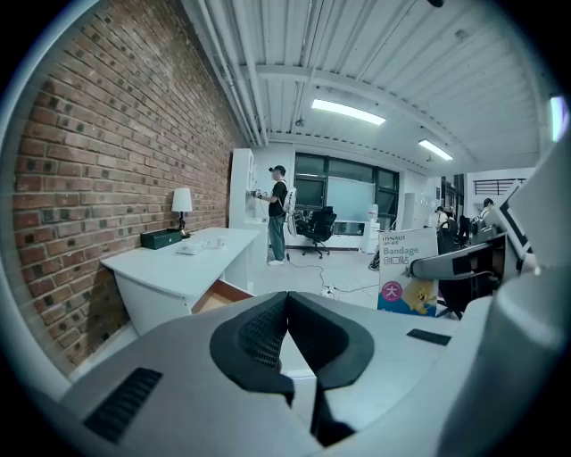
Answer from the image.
### Please report the distance between the lens and the point at column 235, row 142. Answer in cm. Roughly is fine. Leave out the unit.
220

### Is the camera more than 500 centimeters away from the point at column 308, row 124?
No.

### Along the viewing direction, how far away is the point at column 231, row 264? Answer in cm. Roughly is fine. Leave out the unit.
124

### How long would a straight line from the point at column 235, row 142 to the point at column 312, row 192 be? Answer in cm. Roughly is fine. Leave out the unit.
245

### What distance separates the point at column 285, row 178 from the point at column 355, row 147? Answer in cm. Roughly is fine. Leave out the unit.
233

### So how far away from us is the point at column 355, row 147 in this picture? Answer in cm. Roughly is fine. Leave out the unit.
342

